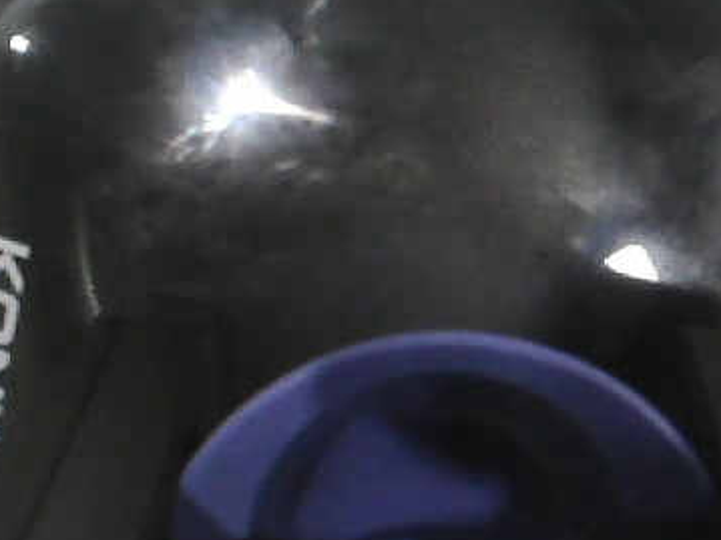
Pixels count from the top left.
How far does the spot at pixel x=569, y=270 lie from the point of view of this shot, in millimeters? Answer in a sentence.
Measured from the camera, the spot at pixel x=569, y=270 is 136 millimeters away.

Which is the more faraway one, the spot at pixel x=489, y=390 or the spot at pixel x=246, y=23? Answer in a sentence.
Of the spot at pixel x=489, y=390 and the spot at pixel x=246, y=23, the one with the larger depth is the spot at pixel x=246, y=23.

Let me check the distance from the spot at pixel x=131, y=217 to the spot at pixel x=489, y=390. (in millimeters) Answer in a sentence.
The actual distance between the spot at pixel x=131, y=217 and the spot at pixel x=489, y=390 is close to 64 millimeters.

